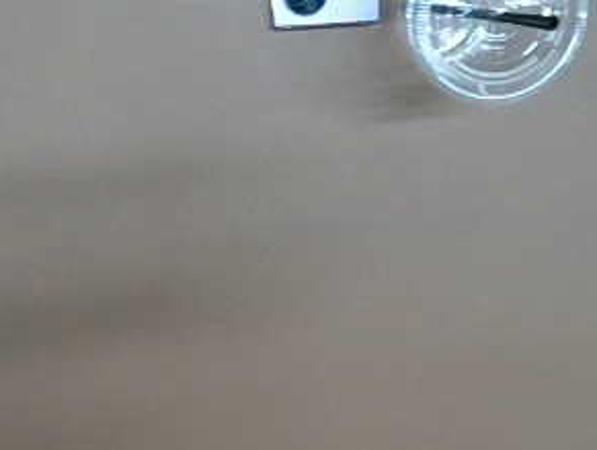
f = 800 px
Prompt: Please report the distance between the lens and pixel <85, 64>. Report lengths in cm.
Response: 57.2 cm

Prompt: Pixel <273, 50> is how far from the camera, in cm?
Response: 57.7 cm

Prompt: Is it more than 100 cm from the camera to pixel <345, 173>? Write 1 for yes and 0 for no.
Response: 0

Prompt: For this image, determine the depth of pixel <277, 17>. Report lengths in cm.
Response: 56.9 cm

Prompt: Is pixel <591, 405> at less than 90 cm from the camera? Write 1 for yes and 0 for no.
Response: 1

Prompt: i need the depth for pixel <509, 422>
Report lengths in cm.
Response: 65.3 cm

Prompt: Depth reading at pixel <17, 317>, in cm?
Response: 61.3 cm

